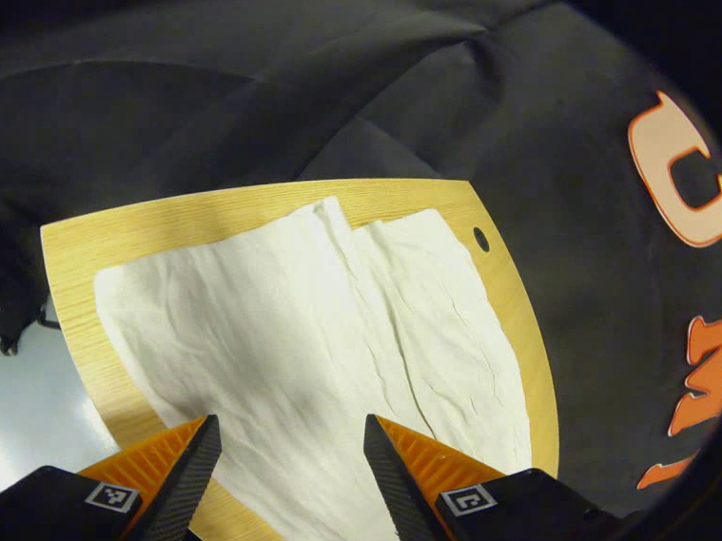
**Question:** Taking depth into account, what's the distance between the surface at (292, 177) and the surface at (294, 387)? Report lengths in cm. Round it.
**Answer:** about 67 cm

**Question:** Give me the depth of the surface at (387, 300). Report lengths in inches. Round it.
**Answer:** about 12 in

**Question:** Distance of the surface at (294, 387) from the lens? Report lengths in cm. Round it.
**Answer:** about 20 cm

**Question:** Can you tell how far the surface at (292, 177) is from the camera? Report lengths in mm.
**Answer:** about 747 mm

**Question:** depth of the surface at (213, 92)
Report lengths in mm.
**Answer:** about 391 mm

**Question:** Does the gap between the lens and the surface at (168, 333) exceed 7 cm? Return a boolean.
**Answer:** true

